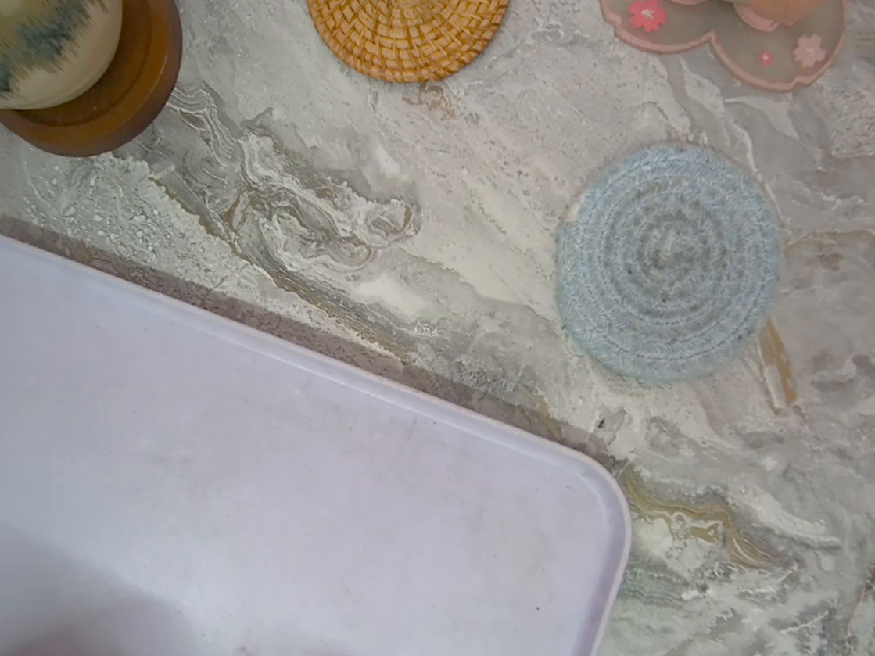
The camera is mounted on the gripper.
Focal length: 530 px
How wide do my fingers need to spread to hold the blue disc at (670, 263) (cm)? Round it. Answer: 10 cm
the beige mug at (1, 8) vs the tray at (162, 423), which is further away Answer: the tray
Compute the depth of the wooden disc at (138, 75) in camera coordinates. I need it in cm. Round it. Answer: 27 cm
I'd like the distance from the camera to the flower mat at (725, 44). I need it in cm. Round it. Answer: 26 cm
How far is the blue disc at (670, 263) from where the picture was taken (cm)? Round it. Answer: 25 cm
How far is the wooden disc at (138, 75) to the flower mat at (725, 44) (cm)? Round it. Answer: 30 cm
